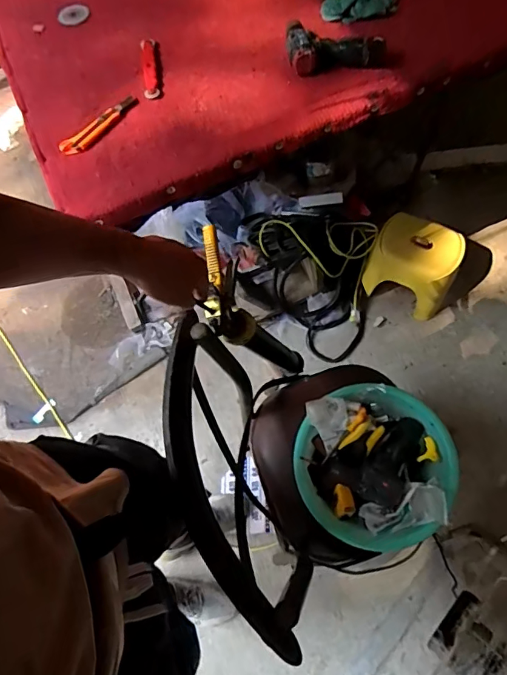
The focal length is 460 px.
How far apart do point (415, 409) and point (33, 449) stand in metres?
0.722

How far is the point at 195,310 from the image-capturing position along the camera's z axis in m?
0.708

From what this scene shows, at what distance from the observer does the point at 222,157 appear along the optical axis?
2.993ft

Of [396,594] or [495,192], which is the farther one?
[495,192]

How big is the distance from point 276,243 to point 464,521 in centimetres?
104.9

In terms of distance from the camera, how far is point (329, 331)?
163.7 centimetres

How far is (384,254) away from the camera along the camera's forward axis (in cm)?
155.4

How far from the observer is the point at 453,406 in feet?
5.024

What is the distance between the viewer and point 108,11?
119.1 cm

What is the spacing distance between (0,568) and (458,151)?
2139 millimetres

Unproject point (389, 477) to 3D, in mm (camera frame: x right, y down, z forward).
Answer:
(264, 274, 888)

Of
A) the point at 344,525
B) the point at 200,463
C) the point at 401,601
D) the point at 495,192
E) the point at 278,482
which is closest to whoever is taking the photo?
the point at 344,525

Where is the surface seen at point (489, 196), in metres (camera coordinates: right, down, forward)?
(0.963, -0.577, 1.862)

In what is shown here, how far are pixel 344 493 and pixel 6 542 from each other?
0.732 metres

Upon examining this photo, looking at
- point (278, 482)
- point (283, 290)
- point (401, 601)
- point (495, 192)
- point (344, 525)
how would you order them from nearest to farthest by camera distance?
point (344, 525), point (278, 482), point (401, 601), point (283, 290), point (495, 192)

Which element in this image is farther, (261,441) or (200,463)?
(200,463)

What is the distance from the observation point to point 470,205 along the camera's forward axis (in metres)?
1.866

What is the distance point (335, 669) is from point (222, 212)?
56.56 inches

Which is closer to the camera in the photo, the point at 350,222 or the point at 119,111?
the point at 119,111

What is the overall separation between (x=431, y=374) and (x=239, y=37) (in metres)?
1.157

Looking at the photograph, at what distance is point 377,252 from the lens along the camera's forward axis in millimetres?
1565

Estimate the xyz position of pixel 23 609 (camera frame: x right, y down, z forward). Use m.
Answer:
(-0.155, 0.184, 0.307)

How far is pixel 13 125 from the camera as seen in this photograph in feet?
6.822
